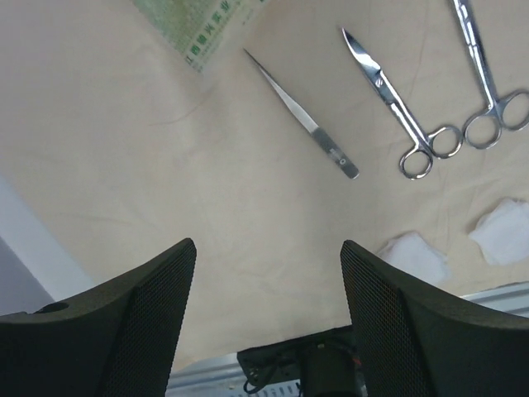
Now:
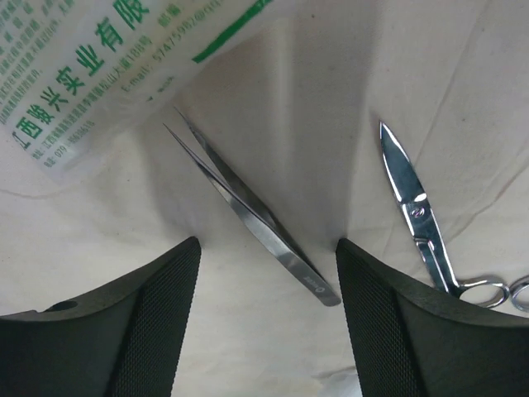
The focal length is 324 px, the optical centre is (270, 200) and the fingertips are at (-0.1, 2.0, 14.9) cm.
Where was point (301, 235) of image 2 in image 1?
[321, 115]
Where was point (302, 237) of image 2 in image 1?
[322, 117]
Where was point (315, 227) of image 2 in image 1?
[327, 107]
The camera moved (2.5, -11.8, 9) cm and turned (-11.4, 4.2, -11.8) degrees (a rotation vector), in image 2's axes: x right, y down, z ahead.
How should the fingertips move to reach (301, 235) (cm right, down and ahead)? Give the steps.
Same point in image 1: (321, 115)
Lens distortion: small
Without the rotation = (321, 115) rotated by (11.4, -4.2, 11.8) degrees = (324, 54)
Shift in y = 54 - 235 = -181 px
Pixels from centre = 54 - 200 = -146 px
Depth = (focal length · move down - pixels from centre · move ahead) / shift = (324 · (-11.8) - (-146) · 9) / (-181) = (-3823.2 - (-1314)) / (-181) = -2509.2 / (-181) = 13.9 cm
Right of the camera = (x - centre x) · depth / focal length = (301 - 270) · 13.9 / 324 = 1.3 cm
Down from the camera = (y - centre y) · depth / focal length = (235 - 200) · 13.9 / 324 = 1.5 cm
From the fingertips = (right, down, depth) - fingertips = (1.3, 1.5, 13.9) - (-0.1, 2.0, 14.9) = (1.4, -0.5, -1.0) cm
Between the fingers? maybe
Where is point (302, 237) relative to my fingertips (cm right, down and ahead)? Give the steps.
Same point in image 1: (322, 117)
Lens distortion: small
Without the rotation = (322, 117) rotated by (11.4, -4.2, 11.8) degrees = (324, 57)
Shift in y = 57 - 237 = -180 px
Pixels from centre = 57 - 200 = -143 px
Depth = (focal length · move down - pixels from centre · move ahead) / shift = (324 · (-11.8) - (-143) · 9) / (-180) = (-3823.2 - (-1287)) / (-180) = -2536.2 / (-180) = 14.1 cm
Right of the camera = (x - centre x) · depth / focal length = (302 - 270) · 14.1 / 324 = 1.4 cm
Down from the camera = (y - centre y) · depth / focal length = (237 - 200) · 14.1 / 324 = 1.6 cm
From the fingertips = (right, down, depth) - fingertips = (1.4, 1.6, 14.1) - (-0.1, 2.0, 14.9) = (1.5, -0.4, -0.8) cm
Between the fingers? yes
